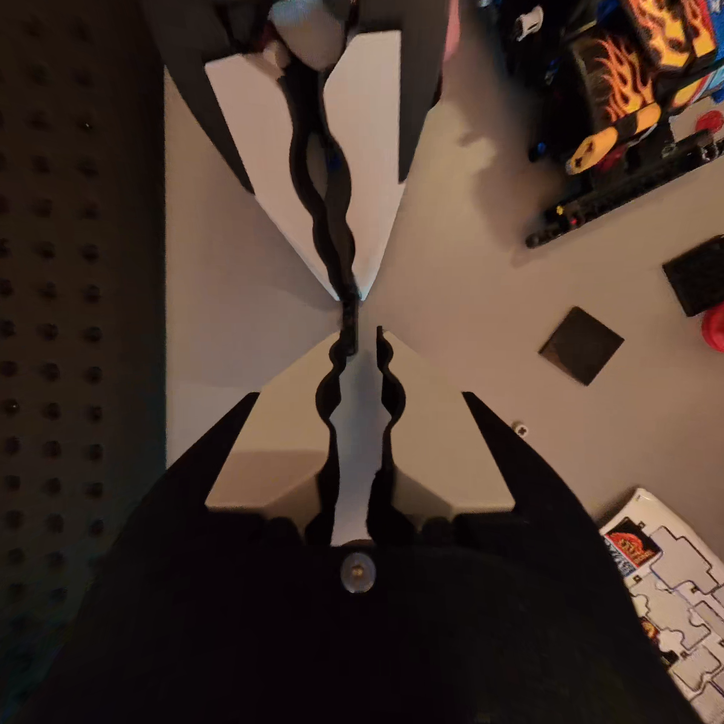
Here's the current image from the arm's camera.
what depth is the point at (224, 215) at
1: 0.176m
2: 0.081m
1: 0.176m
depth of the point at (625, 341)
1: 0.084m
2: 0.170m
2: 0.170m
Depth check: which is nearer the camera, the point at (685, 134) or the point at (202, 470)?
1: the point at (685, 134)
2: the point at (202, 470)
2: the point at (202, 470)
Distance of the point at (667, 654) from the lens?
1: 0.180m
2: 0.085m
1: 0.180m
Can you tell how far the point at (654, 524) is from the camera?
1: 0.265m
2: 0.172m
2: 0.172m
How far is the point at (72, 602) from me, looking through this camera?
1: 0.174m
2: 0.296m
1: 0.174m
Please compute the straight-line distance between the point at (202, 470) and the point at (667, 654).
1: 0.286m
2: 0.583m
1: 0.286m
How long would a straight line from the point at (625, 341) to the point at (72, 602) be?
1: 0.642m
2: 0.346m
2: 0.346m
